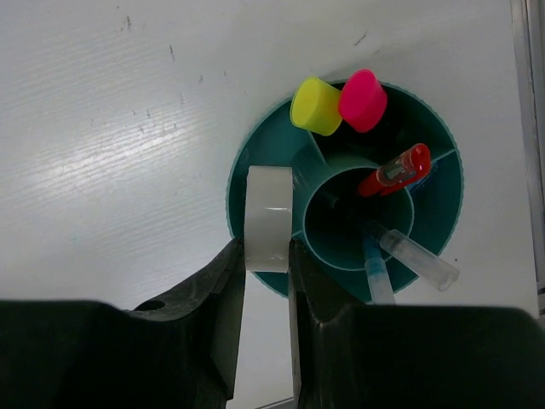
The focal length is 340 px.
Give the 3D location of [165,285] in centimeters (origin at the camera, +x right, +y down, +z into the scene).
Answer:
(-10.9, 8.0, 31.8)

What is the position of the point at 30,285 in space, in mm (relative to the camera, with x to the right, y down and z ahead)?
(-233, 78, 308)

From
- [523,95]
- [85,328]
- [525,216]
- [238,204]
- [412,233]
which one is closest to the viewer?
[85,328]

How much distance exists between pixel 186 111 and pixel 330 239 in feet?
0.515

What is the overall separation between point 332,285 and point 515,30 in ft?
0.984

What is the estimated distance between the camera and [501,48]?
27.3 cm

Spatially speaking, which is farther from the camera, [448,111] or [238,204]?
[448,111]

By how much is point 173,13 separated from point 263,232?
7.71 inches

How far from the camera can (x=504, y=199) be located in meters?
0.315

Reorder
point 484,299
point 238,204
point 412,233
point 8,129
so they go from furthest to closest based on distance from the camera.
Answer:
point 484,299 > point 8,129 > point 412,233 > point 238,204

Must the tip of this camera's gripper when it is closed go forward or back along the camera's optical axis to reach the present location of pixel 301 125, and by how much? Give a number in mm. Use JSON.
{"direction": "forward", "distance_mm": 23}

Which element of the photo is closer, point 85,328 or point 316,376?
point 85,328

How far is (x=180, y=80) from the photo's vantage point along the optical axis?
0.263m

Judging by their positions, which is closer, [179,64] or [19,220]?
[179,64]

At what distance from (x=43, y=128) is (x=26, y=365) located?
0.299 metres

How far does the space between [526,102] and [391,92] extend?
18.2cm

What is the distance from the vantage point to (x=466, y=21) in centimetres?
26.4

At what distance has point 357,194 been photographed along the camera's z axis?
0.201 meters

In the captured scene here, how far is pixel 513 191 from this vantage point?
31.3 centimetres

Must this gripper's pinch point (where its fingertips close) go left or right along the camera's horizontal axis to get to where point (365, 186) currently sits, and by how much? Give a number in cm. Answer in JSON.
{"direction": "right", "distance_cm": 5.2}

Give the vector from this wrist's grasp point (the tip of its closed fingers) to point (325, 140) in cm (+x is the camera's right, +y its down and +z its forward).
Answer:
(3.3, -5.6, 5.3)

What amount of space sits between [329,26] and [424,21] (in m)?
0.076

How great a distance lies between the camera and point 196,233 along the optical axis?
0.304 metres

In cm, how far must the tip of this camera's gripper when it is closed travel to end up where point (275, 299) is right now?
19.8

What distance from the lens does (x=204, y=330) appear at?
0.243 feet

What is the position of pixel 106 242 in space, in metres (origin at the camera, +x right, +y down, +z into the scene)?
(-0.157, 0.036, 0.300)

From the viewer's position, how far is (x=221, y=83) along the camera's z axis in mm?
266
